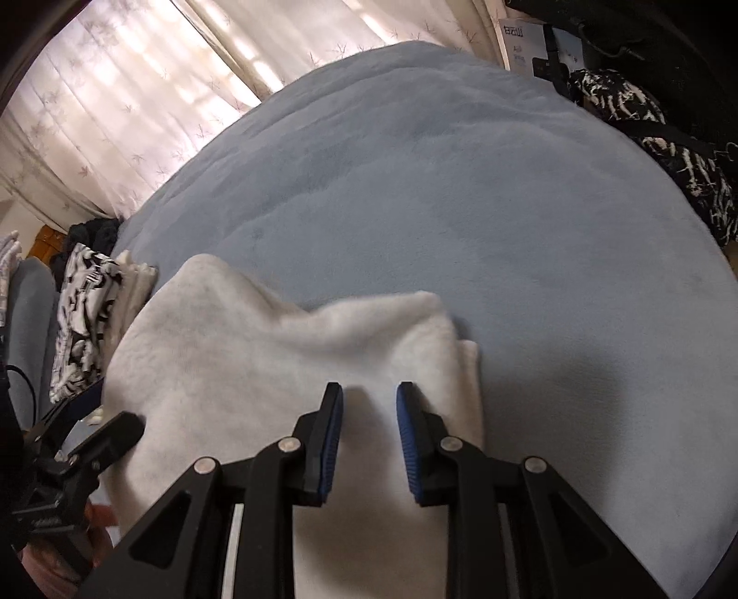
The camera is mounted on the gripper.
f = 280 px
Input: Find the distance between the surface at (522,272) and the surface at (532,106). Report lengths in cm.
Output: Estimated: 24.5 cm.
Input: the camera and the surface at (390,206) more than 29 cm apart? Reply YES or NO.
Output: NO
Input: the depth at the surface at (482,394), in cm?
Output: About 13.6 cm from the camera.
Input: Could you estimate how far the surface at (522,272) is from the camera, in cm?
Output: It's roughly 15.5 cm from the lens.
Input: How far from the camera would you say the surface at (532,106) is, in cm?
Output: Roughly 21.7 cm.
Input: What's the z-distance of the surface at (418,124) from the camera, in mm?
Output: 271 mm.
